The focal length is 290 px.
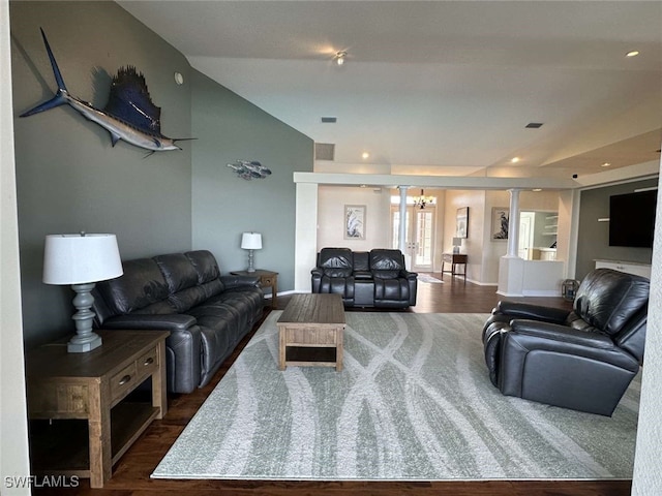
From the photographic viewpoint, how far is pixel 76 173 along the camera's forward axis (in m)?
2.38

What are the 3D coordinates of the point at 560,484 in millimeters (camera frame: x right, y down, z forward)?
(1163, 1200, 1493)

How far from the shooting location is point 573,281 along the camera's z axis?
576 centimetres

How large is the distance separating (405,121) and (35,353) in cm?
554

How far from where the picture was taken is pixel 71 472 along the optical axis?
1437mm

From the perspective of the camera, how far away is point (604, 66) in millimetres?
3471

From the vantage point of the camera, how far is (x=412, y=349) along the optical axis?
10.2ft

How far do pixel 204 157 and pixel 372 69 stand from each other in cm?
282

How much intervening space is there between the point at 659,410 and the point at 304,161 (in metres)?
5.70

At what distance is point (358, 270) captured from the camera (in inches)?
213

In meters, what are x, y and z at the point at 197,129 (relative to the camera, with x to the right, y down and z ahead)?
(-2.05, -1.82, 4.51)

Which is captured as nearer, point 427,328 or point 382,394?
point 382,394

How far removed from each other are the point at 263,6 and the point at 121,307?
288 cm

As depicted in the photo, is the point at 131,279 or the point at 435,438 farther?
the point at 131,279

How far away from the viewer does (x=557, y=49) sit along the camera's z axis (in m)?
3.15

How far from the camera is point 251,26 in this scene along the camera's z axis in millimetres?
2965

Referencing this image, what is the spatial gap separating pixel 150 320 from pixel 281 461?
1387 millimetres

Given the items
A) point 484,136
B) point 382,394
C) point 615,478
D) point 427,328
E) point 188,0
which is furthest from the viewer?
point 484,136

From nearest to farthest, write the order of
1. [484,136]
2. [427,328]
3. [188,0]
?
[188,0], [427,328], [484,136]

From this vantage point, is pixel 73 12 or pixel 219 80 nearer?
pixel 73 12

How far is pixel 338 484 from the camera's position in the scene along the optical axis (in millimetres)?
1455

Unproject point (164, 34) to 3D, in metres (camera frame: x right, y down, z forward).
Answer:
(-1.91, -2.46, 3.38)

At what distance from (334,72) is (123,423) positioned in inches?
167
